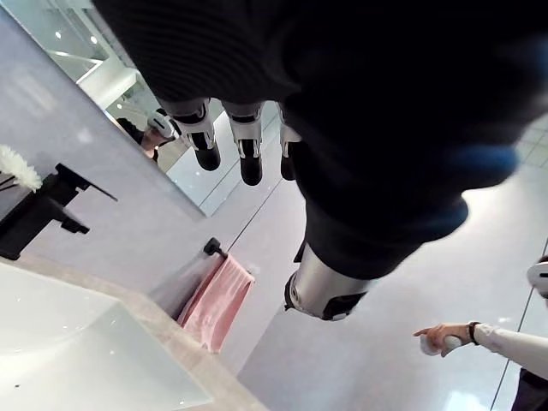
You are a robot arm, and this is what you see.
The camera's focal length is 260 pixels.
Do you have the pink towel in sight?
yes

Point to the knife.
not visible

